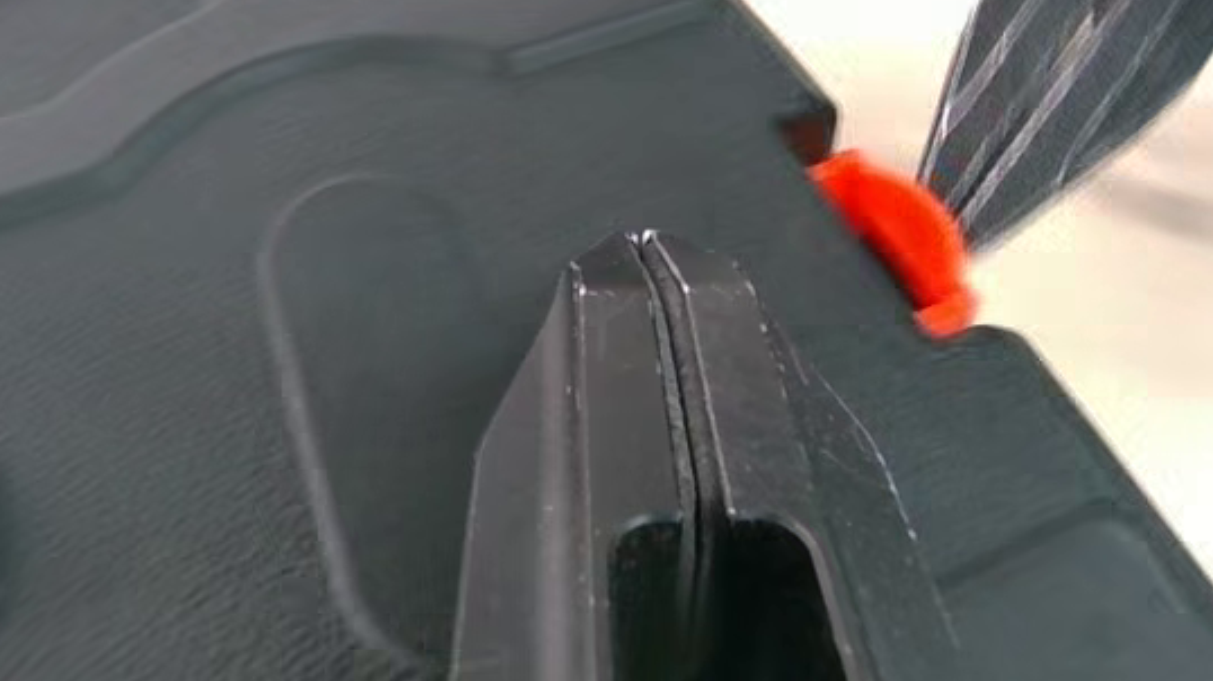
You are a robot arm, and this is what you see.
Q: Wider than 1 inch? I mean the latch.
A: no
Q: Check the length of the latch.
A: It's about 1.1 inches long.
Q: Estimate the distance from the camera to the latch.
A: I'd say 4.6 inches.
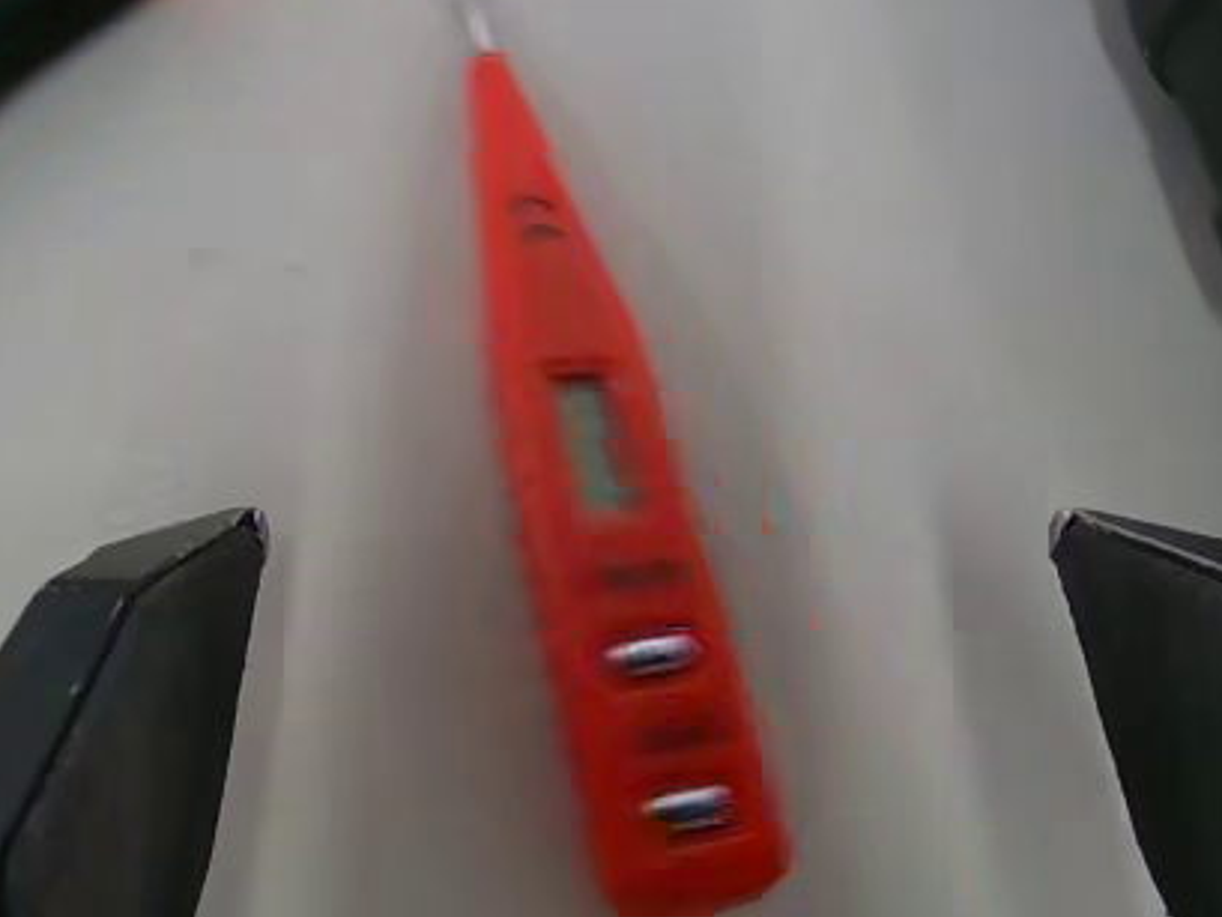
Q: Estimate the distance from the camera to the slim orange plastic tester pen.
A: I'd say 4.4 inches.
